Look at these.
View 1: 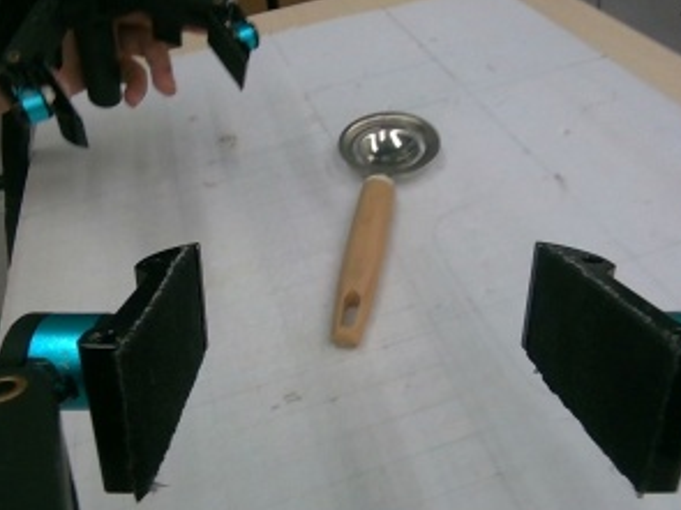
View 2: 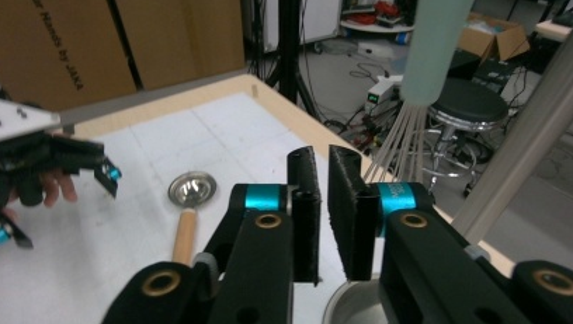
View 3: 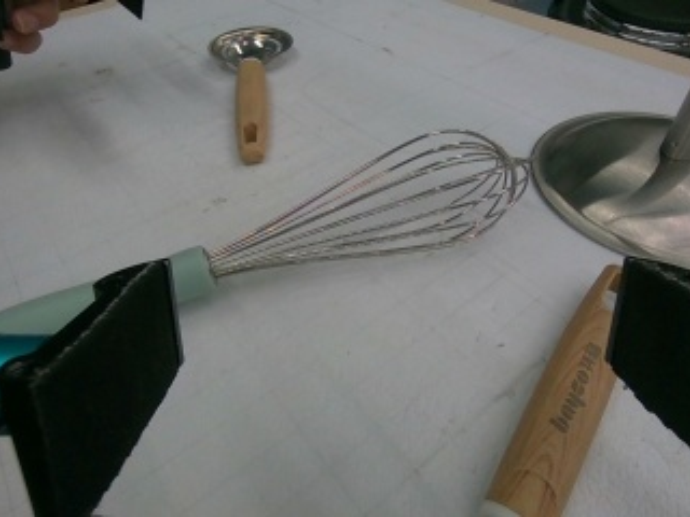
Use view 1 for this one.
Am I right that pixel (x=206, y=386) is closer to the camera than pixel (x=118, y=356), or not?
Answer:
Nope.
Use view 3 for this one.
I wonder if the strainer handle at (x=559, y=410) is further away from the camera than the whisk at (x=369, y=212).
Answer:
Nope.
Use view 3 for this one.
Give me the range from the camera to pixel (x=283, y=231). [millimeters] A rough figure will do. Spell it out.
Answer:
Two hundred forty-three millimetres.
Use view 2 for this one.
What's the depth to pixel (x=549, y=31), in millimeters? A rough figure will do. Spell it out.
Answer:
One thousand one hundred forty-three millimetres.
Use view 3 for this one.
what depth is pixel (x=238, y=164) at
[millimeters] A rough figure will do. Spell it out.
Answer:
Three hundred three millimetres.
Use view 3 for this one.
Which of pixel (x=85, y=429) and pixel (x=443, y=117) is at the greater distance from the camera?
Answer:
Pixel (x=443, y=117).
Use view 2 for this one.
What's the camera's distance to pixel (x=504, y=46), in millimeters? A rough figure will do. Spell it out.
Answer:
Two thousand two hundred seventeen millimetres.
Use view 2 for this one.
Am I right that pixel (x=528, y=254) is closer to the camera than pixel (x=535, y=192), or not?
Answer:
Yep.
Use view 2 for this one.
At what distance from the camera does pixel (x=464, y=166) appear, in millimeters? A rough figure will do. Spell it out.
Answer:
One thousand three hundred sixty-nine millimetres.
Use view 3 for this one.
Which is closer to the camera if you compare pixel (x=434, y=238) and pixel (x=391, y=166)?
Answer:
Pixel (x=434, y=238).
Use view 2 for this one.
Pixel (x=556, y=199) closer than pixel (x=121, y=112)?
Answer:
Nope.
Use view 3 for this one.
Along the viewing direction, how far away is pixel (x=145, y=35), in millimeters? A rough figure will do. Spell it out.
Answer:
Four hundred seventy-six millimetres.
